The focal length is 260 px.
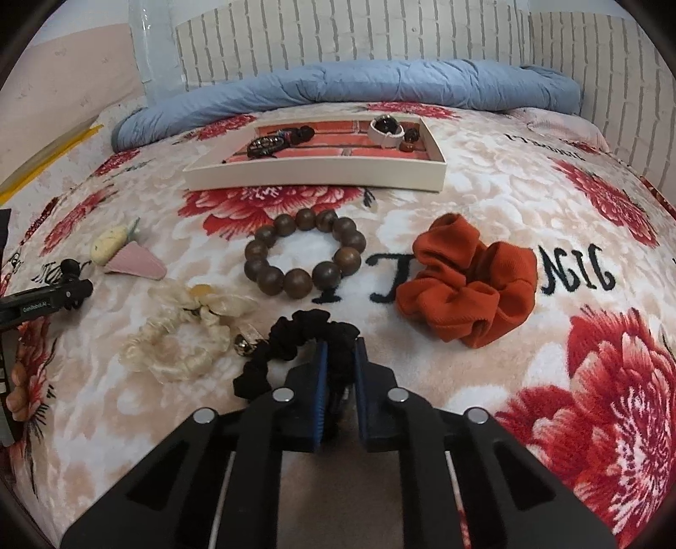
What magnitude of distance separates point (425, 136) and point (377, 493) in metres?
0.425

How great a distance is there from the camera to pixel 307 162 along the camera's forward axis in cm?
25.7

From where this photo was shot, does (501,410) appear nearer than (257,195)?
Yes

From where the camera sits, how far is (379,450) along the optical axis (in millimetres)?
65

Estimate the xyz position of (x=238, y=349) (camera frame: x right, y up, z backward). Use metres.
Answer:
(-0.056, -0.040, -0.134)

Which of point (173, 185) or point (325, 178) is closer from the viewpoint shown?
point (325, 178)

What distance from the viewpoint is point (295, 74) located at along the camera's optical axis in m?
0.677

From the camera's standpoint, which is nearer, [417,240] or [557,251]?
[417,240]

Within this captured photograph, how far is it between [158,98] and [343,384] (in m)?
1.673

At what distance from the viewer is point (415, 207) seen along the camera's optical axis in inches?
9.43

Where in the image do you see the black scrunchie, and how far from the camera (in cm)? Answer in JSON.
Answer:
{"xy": [296, 342], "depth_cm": 13.0}

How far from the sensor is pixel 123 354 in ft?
0.342

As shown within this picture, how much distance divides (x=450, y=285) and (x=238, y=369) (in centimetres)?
12.4

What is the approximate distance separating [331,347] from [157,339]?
0.379ft

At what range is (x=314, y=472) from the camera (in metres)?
0.086

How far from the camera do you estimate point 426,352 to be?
13.0 centimetres

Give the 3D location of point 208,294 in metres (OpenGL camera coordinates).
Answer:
(-0.073, -0.010, -0.133)

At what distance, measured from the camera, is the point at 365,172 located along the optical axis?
25.8 cm
